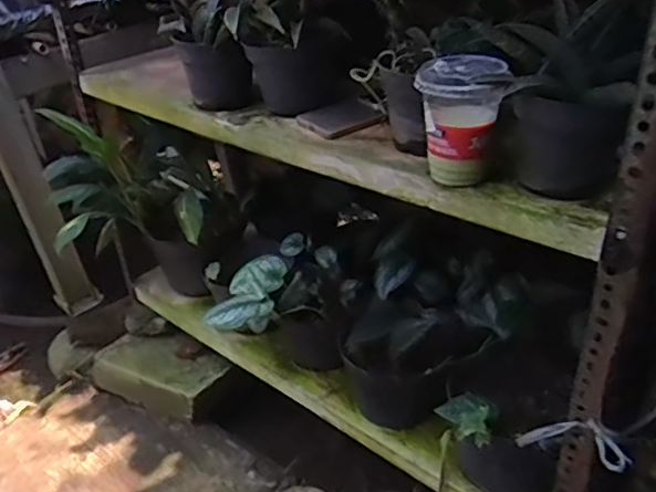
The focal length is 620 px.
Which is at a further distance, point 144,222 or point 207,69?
point 144,222

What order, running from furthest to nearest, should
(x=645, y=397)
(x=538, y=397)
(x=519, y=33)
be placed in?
(x=538, y=397) → (x=645, y=397) → (x=519, y=33)

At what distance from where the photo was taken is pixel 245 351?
1.131 m

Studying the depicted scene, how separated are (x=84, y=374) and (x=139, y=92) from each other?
63.0 centimetres

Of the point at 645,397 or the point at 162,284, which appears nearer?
the point at 645,397

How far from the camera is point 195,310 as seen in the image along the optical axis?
1.211 m

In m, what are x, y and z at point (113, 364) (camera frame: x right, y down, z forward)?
(-0.430, 0.237, 1.236)

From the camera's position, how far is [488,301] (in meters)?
0.896

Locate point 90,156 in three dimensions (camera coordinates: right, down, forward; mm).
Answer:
(-428, -161, 1112)

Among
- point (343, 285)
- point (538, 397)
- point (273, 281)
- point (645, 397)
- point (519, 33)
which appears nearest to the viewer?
point (519, 33)

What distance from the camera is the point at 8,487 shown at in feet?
3.592

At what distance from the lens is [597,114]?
1.770ft

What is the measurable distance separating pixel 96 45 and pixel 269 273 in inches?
29.10

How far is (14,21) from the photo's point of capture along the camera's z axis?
121.9 centimetres

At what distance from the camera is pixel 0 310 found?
5.629ft

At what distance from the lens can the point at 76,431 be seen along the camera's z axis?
1.182m

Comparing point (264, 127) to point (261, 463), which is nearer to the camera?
point (264, 127)

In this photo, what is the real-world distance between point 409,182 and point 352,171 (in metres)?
0.083

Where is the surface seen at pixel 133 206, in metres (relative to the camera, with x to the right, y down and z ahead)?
(-0.373, -0.076, 1.185)

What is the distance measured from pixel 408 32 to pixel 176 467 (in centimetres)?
83.0

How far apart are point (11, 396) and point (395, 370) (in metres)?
1.004

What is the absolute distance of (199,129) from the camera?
903mm

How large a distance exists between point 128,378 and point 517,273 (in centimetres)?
77.7
